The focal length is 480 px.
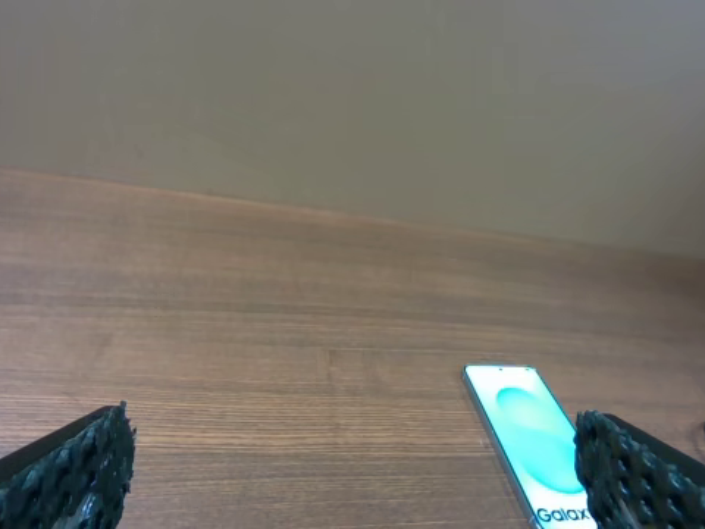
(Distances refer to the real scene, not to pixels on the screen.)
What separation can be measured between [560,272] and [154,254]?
1.614 ft

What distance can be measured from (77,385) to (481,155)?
0.528 m

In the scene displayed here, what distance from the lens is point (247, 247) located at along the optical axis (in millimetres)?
514

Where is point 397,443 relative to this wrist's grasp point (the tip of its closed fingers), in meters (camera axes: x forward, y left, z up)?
(0.228, -0.029, -0.088)

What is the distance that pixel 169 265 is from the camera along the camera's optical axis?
457 mm

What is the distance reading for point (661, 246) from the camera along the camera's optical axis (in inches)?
30.03

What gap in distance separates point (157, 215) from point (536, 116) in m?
0.487

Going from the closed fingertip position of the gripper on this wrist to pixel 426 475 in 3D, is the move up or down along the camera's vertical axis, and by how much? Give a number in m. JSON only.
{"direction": "down", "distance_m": 0.102}

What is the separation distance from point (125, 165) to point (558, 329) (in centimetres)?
53.3

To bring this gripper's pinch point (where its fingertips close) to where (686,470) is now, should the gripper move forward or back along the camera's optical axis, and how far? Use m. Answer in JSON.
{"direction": "back", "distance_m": 0.027}

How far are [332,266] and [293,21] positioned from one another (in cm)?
27.2

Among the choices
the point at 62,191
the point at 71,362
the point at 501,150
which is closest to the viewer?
the point at 71,362

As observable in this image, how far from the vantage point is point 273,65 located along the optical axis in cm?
54.3

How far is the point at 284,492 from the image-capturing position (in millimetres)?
275

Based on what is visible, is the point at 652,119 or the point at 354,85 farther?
the point at 652,119

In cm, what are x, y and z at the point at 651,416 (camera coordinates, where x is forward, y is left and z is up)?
(39.9, -25.7, -13.1)

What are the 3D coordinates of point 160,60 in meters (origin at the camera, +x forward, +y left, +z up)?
(0.525, 0.210, 0.223)

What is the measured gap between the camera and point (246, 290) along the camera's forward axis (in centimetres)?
44.5

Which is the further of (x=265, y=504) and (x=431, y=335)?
(x=431, y=335)

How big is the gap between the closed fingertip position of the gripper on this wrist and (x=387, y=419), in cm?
25.8

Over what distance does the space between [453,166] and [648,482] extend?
594mm

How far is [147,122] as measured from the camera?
558 millimetres

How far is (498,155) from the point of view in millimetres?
638

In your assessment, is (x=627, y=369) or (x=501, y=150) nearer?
(x=627, y=369)

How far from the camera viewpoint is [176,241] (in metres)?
0.497

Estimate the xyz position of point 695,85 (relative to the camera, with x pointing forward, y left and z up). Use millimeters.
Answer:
(623, -461, 240)

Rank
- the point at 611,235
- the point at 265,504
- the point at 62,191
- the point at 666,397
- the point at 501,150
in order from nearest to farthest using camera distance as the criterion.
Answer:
1. the point at 265,504
2. the point at 666,397
3. the point at 62,191
4. the point at 501,150
5. the point at 611,235
